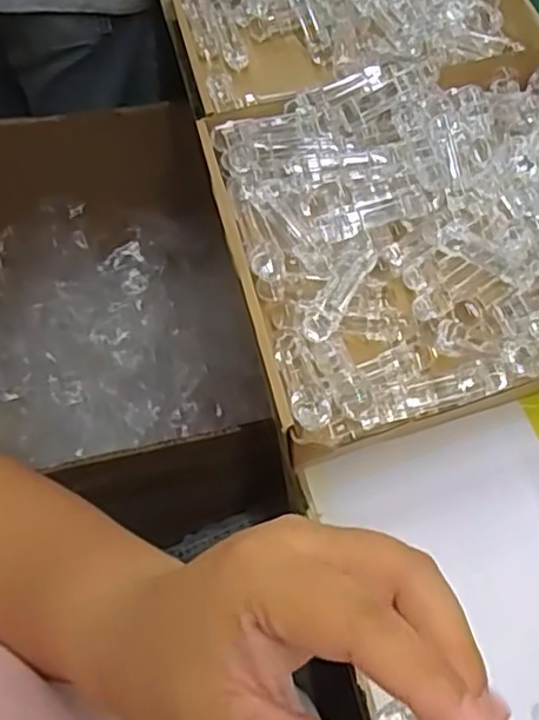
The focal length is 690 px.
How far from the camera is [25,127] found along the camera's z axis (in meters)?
0.774

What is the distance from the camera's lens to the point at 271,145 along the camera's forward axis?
0.489 metres

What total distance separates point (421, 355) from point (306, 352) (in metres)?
0.076

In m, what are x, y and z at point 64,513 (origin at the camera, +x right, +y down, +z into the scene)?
(-0.091, 0.067, 0.339)

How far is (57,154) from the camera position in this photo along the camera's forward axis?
825 millimetres

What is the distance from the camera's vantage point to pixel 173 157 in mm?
855

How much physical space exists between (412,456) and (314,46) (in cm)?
41.1

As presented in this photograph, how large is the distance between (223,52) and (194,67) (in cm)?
3.1

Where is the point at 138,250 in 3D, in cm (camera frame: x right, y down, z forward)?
(-17.4, -15.2, 95.2)

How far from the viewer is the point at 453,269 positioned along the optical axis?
0.472 meters

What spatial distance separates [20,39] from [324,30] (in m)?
0.353

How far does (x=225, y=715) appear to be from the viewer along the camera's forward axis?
0.696 feet

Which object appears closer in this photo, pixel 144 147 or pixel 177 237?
pixel 144 147

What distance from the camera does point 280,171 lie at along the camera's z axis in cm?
48.6

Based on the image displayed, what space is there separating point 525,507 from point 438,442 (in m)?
0.064

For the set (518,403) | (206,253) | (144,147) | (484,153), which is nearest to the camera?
(518,403)

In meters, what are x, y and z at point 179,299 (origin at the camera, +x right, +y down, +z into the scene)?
(-0.114, -0.083, 0.919)

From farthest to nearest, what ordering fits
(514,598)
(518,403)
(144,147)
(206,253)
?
1. (206,253)
2. (144,147)
3. (518,403)
4. (514,598)

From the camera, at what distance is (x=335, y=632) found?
191 mm

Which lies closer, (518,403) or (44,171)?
(518,403)

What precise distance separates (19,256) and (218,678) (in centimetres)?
84.9

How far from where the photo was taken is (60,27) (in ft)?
2.429
